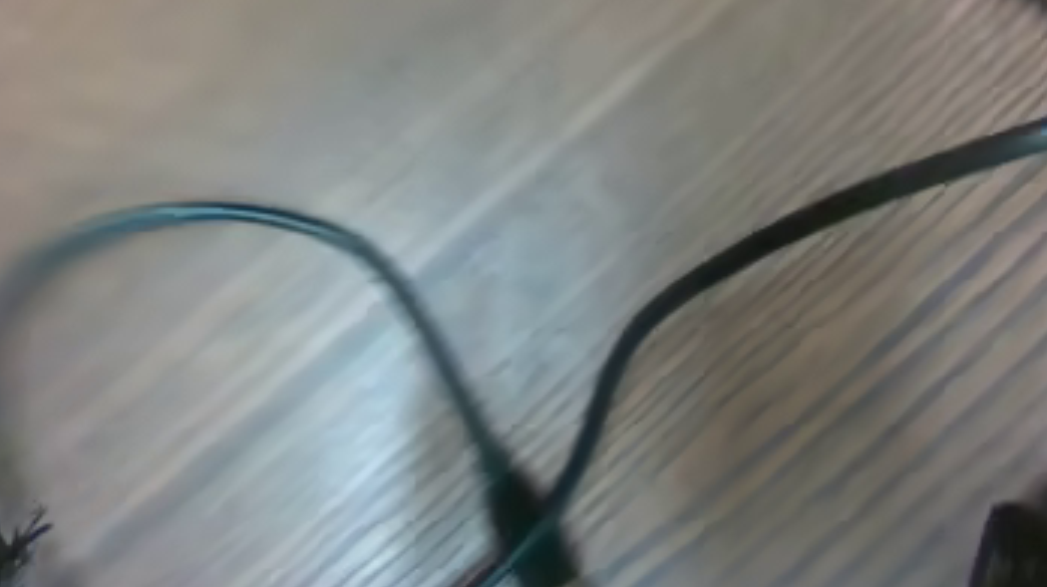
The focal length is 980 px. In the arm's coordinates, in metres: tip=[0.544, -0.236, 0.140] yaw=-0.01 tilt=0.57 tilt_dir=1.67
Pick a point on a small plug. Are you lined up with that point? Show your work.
Small plug: pixel (534, 540)
Going straight down, the gripper lands at: (545, 419)
Gap right in the picture ≈ -0.003 m
Gap up in the picture ≈ -0.028 m
Picture right, in the arm's axes = (cos(yaw), sin(yaw)) = (cos(-0.01), sin(-0.01)) = (1.000, -0.010)
Picture up, in the arm's axes = (-sin(yaw), cos(yaw)) = (0.010, 1.000)
Move = gap right × picture right + gap up × picture up = -0.003 × (1.000, -0.010) + (-0.028) × (0.010, 1.000) = (-0.003, -0.028) m
Goal = tip + move = (0.544, -0.236) + (-0.003, -0.028) = (0.541, -0.264) m
Distance to move = √((-0.003)² + (-0.028)²) = 0.028 m
Lined up (within 0.02 m)? 0.028 ≥ 0.02, so no
